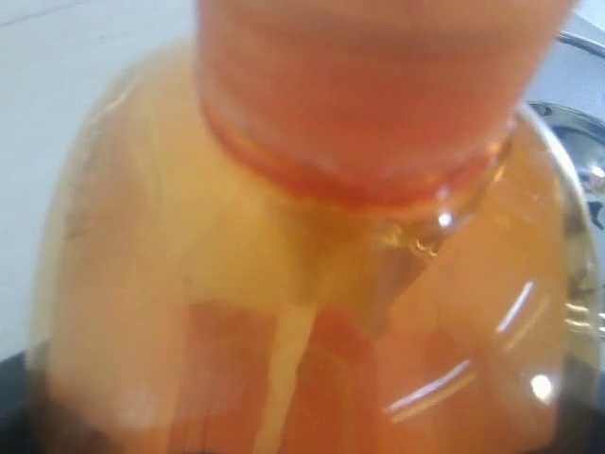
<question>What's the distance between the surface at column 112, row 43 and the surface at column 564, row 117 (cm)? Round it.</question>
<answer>The Euclidean distance from the surface at column 112, row 43 to the surface at column 564, row 117 measures 33 cm.</answer>
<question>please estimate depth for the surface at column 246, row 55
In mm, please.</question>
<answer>Seen from the camera, the surface at column 246, row 55 lies at a depth of 358 mm.</answer>
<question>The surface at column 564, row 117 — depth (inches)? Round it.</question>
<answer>The z-distance from the camera to the surface at column 564, row 117 is 11 in.</answer>
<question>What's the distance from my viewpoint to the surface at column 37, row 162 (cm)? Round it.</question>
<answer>The camera sees the surface at column 37, row 162 at a depth of 31 cm.</answer>
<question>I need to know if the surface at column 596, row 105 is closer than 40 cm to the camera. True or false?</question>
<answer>true</answer>
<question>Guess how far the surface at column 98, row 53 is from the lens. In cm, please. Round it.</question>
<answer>The estimated depth of the surface at column 98, row 53 from the camera is 37 cm.</answer>
